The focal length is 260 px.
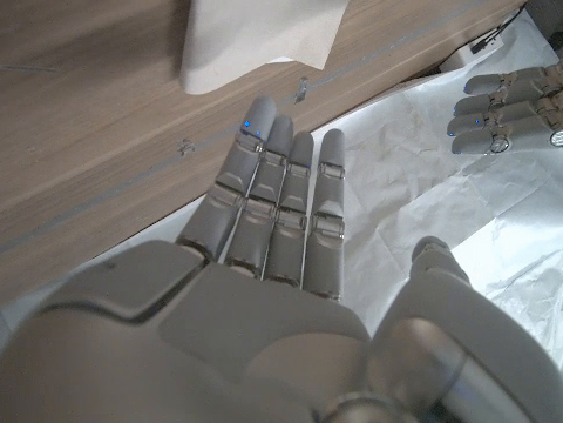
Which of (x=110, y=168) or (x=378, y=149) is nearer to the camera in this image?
(x=110, y=168)

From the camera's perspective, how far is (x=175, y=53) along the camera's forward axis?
0.197m

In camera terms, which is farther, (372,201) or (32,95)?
(372,201)

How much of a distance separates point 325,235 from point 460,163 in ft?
2.167

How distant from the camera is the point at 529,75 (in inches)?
7.97

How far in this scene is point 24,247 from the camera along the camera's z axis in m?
0.358

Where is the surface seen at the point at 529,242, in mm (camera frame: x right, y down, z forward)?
(615, 71, 593)

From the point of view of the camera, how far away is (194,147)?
35.7 cm

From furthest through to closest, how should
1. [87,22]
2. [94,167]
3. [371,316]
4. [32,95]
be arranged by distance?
[371,316], [94,167], [32,95], [87,22]

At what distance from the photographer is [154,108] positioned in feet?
0.790

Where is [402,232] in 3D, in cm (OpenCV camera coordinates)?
(27.8, 4.4, 57.1)

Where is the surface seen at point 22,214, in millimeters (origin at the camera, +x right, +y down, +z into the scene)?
(-258, 3, 285)

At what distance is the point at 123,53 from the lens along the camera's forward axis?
0.176m

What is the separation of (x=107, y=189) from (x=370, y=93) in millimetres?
534

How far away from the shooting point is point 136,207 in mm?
444

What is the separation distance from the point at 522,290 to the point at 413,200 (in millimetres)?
373

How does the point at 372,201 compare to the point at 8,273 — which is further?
the point at 372,201

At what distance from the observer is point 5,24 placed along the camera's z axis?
132 millimetres

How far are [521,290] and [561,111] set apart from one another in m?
0.639

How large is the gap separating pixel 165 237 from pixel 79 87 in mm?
464

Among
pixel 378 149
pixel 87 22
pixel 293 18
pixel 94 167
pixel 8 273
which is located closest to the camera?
pixel 87 22

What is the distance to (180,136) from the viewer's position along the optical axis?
0.311m
